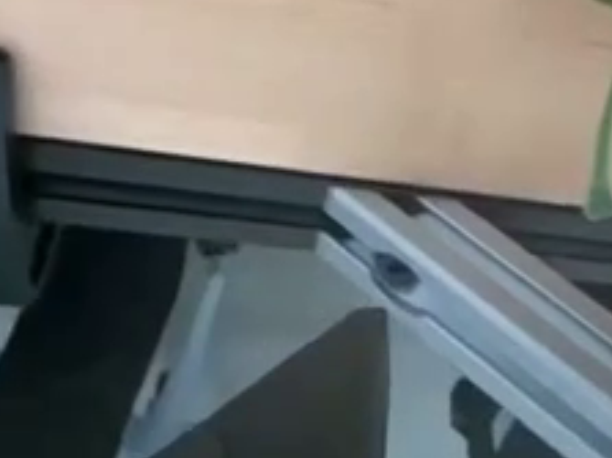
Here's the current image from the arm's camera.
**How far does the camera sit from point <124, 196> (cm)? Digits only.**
17.7

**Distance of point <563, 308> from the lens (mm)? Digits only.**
152

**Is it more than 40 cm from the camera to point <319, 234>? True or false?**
false

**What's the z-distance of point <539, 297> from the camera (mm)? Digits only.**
156

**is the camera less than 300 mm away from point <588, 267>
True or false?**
true

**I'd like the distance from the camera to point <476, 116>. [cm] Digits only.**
16.5

